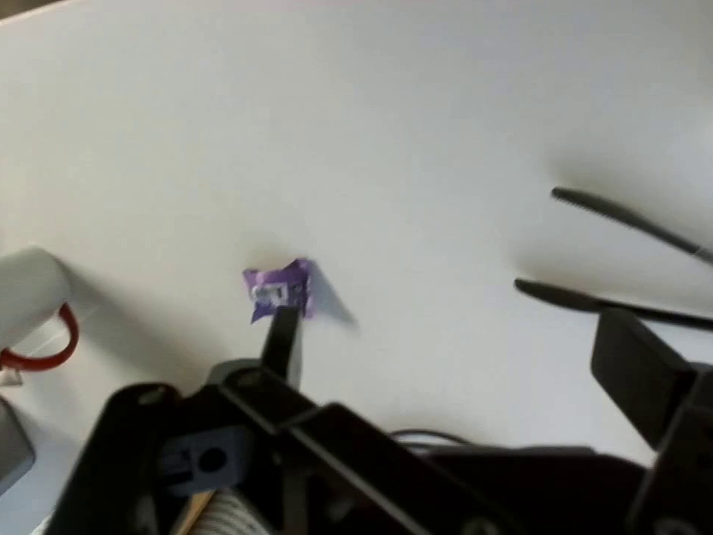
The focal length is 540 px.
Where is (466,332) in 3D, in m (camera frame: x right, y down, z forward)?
(0.083, 0.049, 0.414)

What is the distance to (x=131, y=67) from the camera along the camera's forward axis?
41.6 centimetres

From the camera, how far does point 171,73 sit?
16.08 inches

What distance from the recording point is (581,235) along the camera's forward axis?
1.193ft

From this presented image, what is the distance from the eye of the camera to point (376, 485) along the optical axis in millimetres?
79

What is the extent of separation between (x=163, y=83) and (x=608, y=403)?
0.41 m

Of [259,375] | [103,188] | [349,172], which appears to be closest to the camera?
[259,375]

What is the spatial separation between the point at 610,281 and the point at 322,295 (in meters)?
0.21

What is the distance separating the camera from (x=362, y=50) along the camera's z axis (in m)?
0.36

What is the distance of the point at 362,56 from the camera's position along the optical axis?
1.196 feet

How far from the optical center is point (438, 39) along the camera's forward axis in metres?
0.35

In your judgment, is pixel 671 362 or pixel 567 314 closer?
pixel 671 362

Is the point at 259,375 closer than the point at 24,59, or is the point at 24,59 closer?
the point at 259,375

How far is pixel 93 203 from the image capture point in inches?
18.77

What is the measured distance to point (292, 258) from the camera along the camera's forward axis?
43.7 cm

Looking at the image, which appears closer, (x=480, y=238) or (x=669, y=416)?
(x=669, y=416)

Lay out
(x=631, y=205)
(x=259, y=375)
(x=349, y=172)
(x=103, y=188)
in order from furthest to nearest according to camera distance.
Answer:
(x=103, y=188)
(x=349, y=172)
(x=631, y=205)
(x=259, y=375)

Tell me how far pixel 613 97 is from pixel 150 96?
0.33 m

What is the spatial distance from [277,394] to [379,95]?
29.8cm

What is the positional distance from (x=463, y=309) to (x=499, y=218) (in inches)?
2.96

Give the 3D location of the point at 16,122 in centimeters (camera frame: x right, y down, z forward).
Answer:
(-29.4, -12.5, 46.7)

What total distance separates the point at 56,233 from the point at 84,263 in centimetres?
3.7

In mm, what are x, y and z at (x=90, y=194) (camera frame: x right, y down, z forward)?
(-234, -64, 474)
